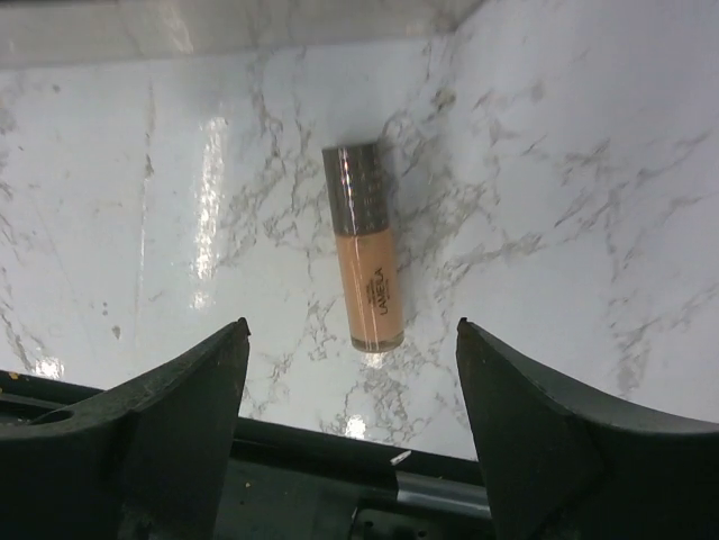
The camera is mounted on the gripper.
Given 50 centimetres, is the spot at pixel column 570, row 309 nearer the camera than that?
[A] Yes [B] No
[A]
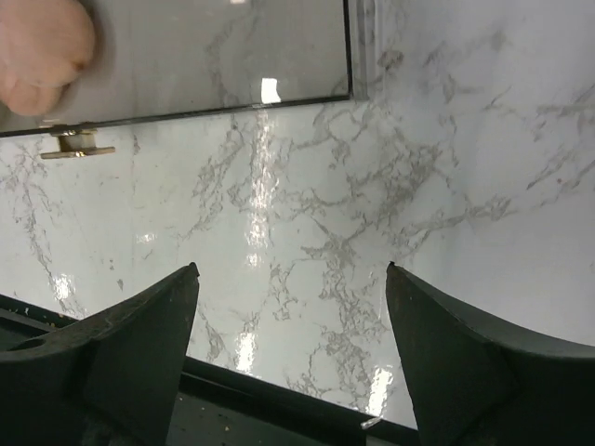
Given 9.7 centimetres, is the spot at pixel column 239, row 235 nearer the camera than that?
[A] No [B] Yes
[A]
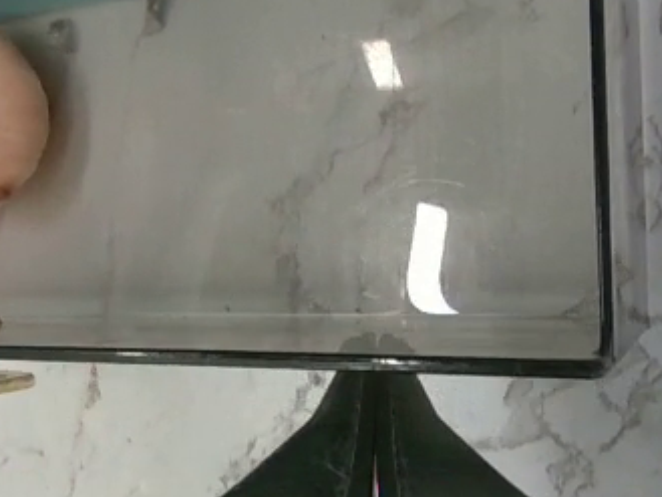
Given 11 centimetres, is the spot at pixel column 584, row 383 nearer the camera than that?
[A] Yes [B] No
[B]
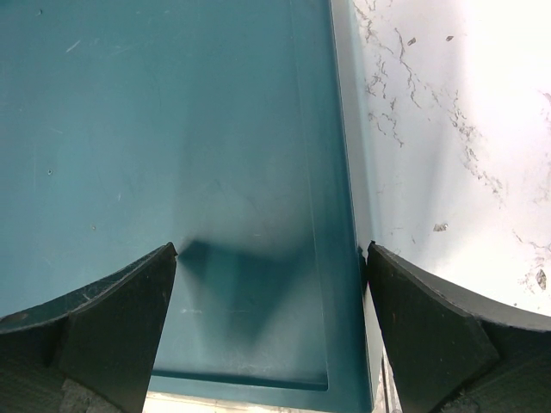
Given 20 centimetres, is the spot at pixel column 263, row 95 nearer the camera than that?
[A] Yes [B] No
[A]
